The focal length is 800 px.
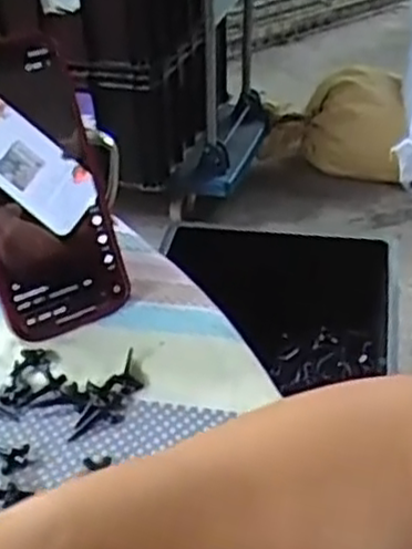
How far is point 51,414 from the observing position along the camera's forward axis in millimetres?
405

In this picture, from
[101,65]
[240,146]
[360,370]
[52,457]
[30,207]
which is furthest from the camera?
[240,146]

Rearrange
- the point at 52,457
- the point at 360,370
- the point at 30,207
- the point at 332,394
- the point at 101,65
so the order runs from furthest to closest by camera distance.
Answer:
the point at 101,65 > the point at 360,370 > the point at 30,207 > the point at 52,457 > the point at 332,394

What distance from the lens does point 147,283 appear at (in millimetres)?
499

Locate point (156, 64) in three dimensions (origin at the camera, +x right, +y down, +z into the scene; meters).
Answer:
(-0.112, -0.478, 1.838)

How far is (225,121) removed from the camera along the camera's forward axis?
2.393 m

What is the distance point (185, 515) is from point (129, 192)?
1849 mm

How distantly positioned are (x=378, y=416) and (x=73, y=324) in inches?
7.94

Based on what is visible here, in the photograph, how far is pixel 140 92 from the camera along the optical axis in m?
1.879

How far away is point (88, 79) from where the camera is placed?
1.917 meters

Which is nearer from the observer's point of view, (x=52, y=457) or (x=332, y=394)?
(x=332, y=394)

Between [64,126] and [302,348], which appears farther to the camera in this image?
[302,348]

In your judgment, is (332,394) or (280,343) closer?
(332,394)

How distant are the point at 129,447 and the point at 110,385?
40mm

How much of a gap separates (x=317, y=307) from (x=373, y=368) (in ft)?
0.509

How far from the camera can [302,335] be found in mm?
1538

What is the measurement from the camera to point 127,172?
2.027 metres

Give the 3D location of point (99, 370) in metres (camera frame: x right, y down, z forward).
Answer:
(-0.058, 0.052, 0.432)

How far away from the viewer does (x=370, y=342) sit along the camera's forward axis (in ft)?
4.943

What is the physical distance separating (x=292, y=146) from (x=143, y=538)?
242.3 cm

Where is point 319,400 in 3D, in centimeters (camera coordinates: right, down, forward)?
(4.8, 5.3, 33.3)

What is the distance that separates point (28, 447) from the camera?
385 mm

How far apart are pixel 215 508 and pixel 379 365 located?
1269 mm
